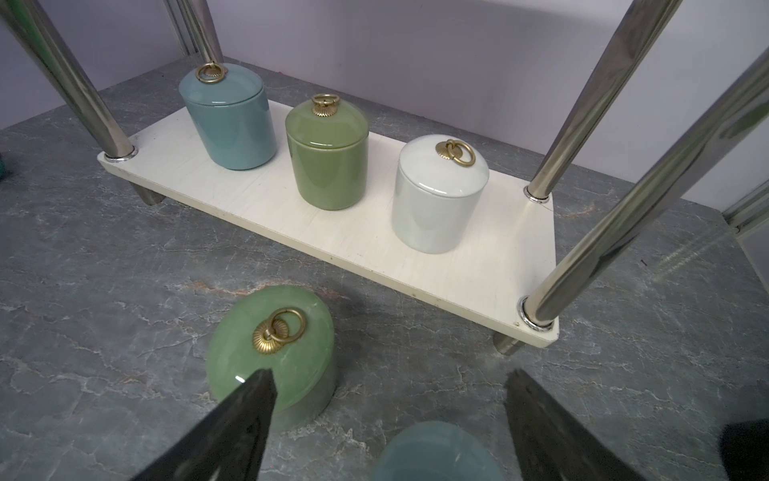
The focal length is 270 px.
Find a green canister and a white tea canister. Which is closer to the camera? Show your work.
Green canister: at (327, 126), depth ~ 23.1 cm
White tea canister: at (441, 179), depth ~ 20.5 cm
Comparison: 20.5 < 23.1
Closer: white tea canister
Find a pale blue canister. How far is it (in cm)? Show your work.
Pixel: (222, 92)
Edges: (197, 130), (267, 99)
Size in pixels = sqrt((267 - 197)**2 + (130 - 99)**2) = 77 px
Physical size ~ 7.5 cm
Depth = focal length * physical size / size in pixels = 270 * 7.5 / 77 = 26.3 cm
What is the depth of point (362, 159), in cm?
25.5
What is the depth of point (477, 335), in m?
0.29
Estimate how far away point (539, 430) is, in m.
0.07
